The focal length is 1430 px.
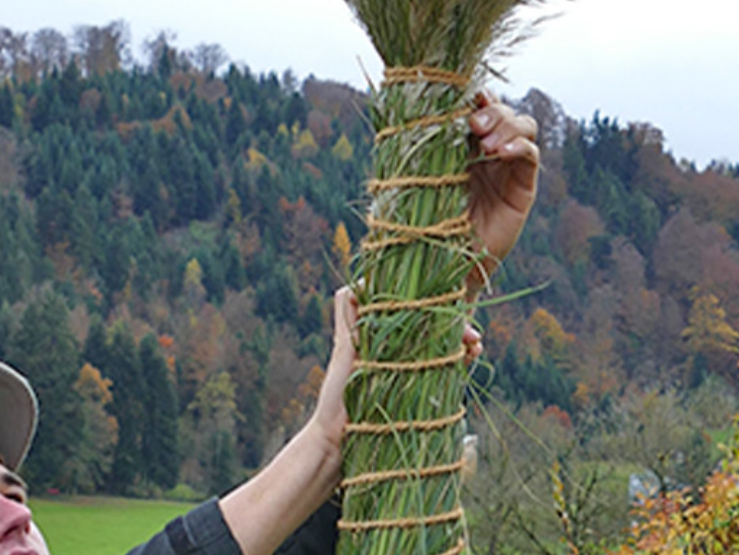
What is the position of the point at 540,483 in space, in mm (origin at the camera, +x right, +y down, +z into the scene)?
(1186, 1407, 9975)

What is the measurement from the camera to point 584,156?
85.3 ft

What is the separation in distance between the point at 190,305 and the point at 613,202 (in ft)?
25.8

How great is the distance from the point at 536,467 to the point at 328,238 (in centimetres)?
274

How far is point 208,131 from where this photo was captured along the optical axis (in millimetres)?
30658

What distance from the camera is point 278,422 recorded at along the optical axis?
21483 millimetres

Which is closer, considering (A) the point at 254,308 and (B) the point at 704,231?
(B) the point at 704,231

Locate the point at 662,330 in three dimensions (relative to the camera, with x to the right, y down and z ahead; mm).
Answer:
(3634, 646, 17704)

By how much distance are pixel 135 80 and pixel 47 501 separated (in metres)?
14.6

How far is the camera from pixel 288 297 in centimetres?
2502

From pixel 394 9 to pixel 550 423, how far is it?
455 inches

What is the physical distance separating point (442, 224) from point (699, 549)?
271 cm

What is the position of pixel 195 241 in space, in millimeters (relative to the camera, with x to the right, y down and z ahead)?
(-3333, -705, 27624)

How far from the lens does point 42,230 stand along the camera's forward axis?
27975mm

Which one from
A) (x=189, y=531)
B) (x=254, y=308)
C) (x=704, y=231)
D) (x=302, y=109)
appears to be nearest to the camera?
(x=189, y=531)

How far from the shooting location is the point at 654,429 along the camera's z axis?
11.4m

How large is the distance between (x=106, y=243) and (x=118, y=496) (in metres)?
7.61

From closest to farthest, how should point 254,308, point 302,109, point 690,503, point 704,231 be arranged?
1. point 690,503
2. point 704,231
3. point 254,308
4. point 302,109

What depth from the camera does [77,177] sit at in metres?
29.6

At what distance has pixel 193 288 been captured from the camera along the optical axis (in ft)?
85.7

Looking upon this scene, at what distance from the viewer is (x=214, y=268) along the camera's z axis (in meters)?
26.5

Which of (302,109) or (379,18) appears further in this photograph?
(302,109)
